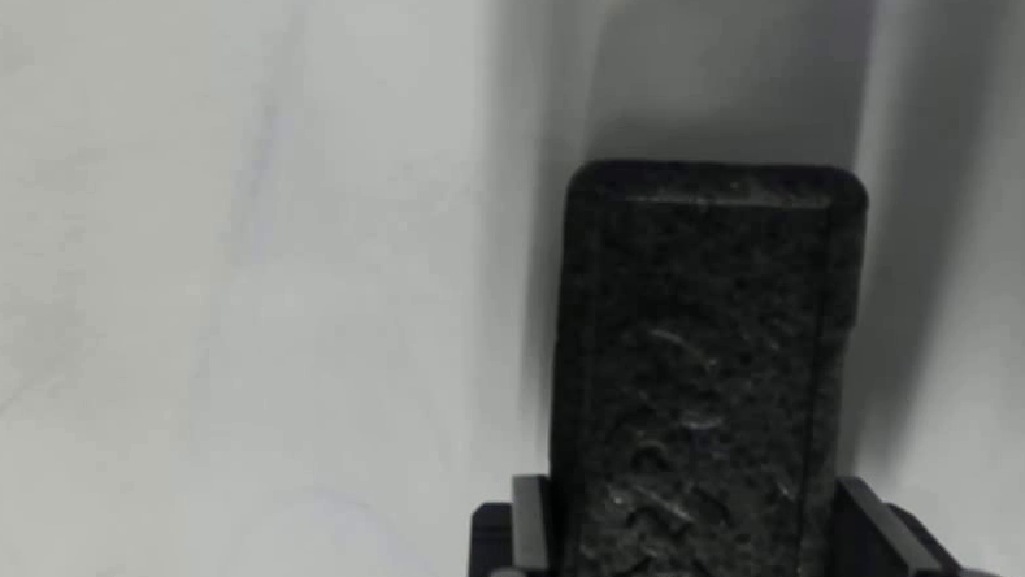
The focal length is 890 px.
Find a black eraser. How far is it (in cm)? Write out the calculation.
Location: (706, 342)
Opposite edges: (551, 431), (835, 452)
Span in pixels = sqrt((835 - 551)^2 + (452 - 431)^2) = 285 px
Real span ≈ 4.9 cm
Depth = focal length * real span / span in pixels = 890 * 4.9 / 285 = 15.3 cm
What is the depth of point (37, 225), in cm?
19.8
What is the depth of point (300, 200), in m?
0.184
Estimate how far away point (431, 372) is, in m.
0.186
